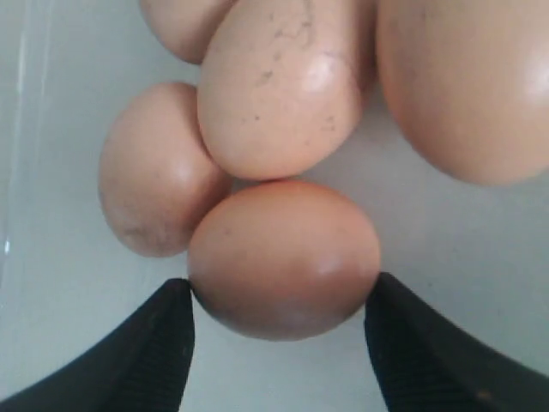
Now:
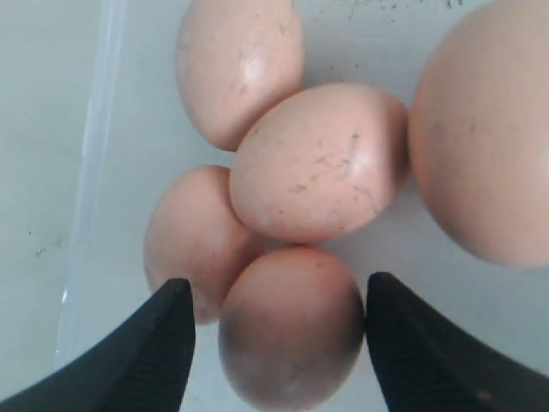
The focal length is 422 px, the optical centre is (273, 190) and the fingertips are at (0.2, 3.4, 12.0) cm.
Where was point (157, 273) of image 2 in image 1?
[116, 210]
